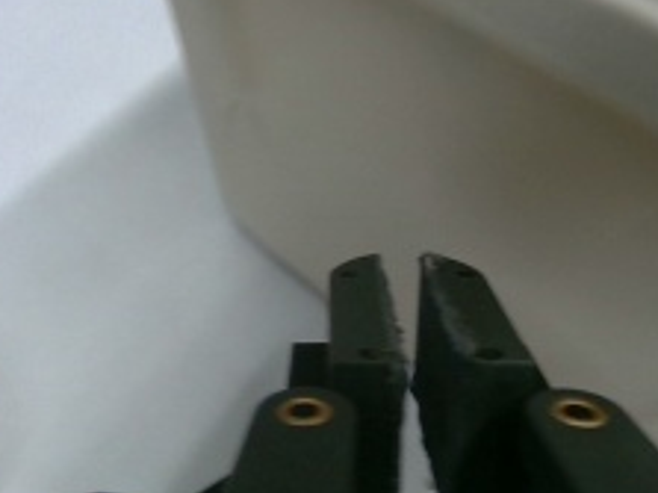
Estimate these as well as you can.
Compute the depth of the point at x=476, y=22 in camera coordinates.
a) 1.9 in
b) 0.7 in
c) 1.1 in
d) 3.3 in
d)
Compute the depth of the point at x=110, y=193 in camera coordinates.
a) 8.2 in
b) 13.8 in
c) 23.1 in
a)
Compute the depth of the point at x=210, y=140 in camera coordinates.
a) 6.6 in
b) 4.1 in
a)
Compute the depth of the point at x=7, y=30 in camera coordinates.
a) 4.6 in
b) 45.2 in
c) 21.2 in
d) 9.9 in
d)
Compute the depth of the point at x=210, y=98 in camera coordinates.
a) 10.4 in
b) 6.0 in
b)
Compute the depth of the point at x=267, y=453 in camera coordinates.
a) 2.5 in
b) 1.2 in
a)
